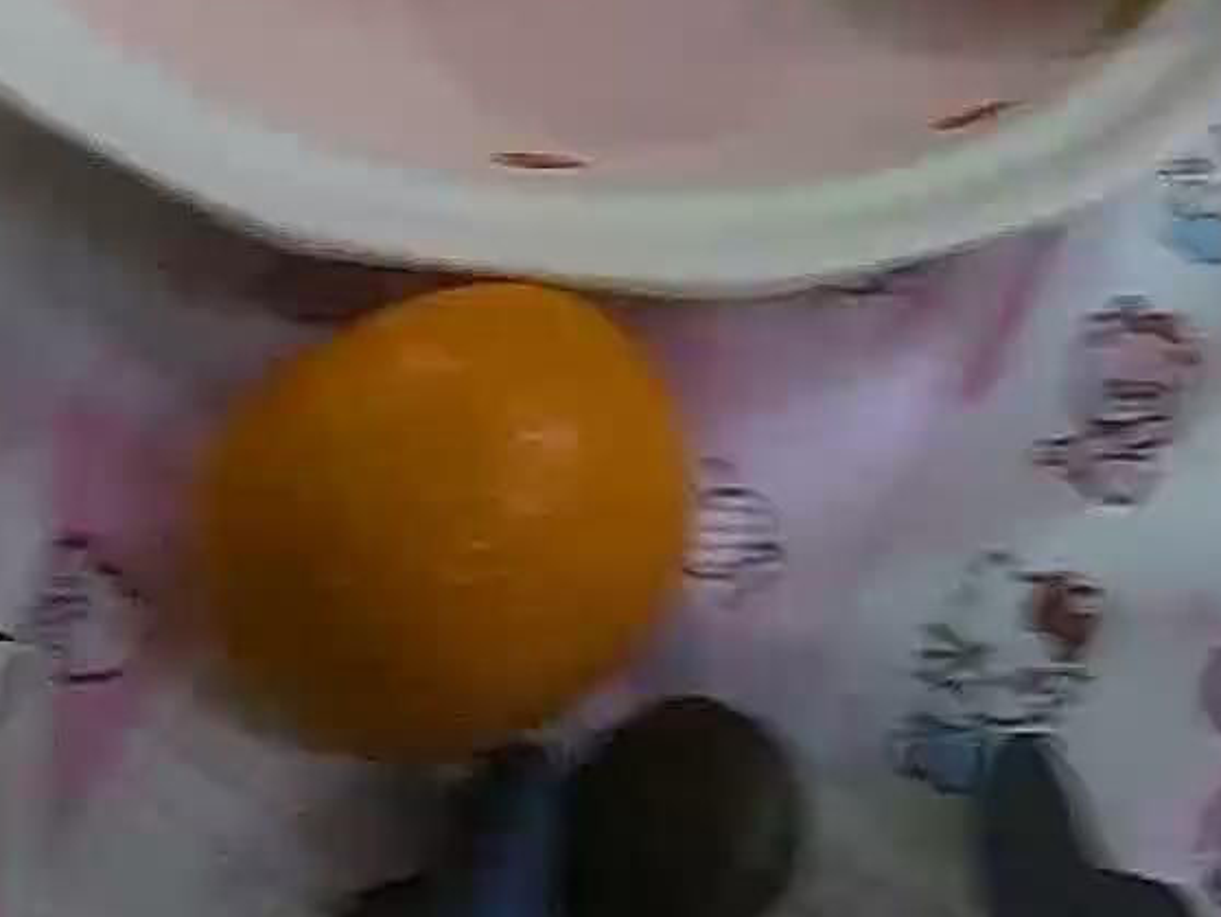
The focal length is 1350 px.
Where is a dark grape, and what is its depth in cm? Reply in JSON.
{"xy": [675, 830], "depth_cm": 10.7}
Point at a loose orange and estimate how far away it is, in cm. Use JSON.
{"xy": [443, 515], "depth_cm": 9.6}
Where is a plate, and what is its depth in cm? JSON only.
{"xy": [300, 29], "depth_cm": 14.5}
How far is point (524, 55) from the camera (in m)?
0.152
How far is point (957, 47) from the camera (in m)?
0.159
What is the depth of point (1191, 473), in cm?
13.2
